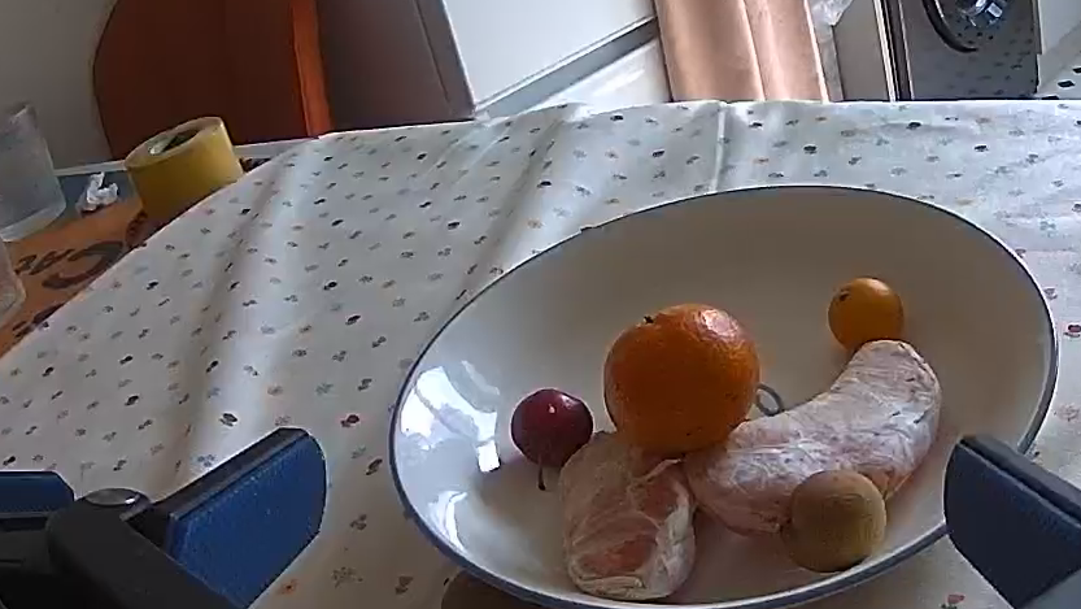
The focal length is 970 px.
Query: The large orange seen at (684, 370) doesn't move. Which direction in the frame, up or down, does the white bowl seen at (765, 253) have to travel to reach it?
(1) up (2) down
Result: (2)
Query: Considering only width, is the large orange seen at (684, 370) too wide to pass between fingers opened to 85mm?
(1) Yes (2) No
Result: (2)
Query: If the red fruit seen at (548, 423) were picked up and set down at the white bowl seen at (765, 253), which way would it have moved across the image: left or right?
(1) left (2) right
Result: (2)
Query: Does moving the white bowl seen at (765, 253) to where the brown round fruit seen at (836, 523) is mean moving it farther from the camera or closer to the camera?
(1) closer (2) farther
Result: (1)
Query: To get to the brown round fruit seen at (836, 523) in this view, which way must the red fruit seen at (548, 423) slide, left or right?
(1) right (2) left
Result: (1)
Query: Which direction in the image, down or up, should the white bowl seen at (765, 253) be moved toward the red fruit seen at (548, 423)?
(1) down (2) up
Result: (1)
Query: If the robot picked up the brown round fruit seen at (836, 523), which way would it have to carry it in the image to reach the large orange seen at (684, 370), down or up?
(1) up (2) down
Result: (1)
